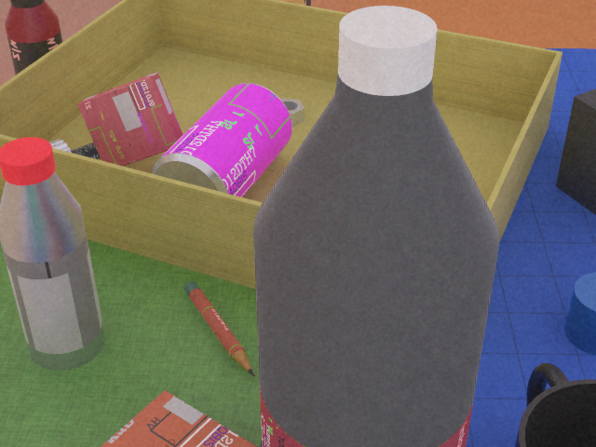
estimated depth of the bottle @ <47, 259>: 53.2cm
the can @ <230, 142> rearward offset from point <307, 245>: 38.5cm
closest to lens, the box @ <131, 121> or the pen @ <217, 325>: the pen
the pen @ <217, 325> distance from the bottle @ <47, 259>: 12.7cm
point <81, 280> distance to camera: 55.7cm
point <563, 184> observed depth: 74.0cm
point <180, 7> distance to camera: 90.5cm
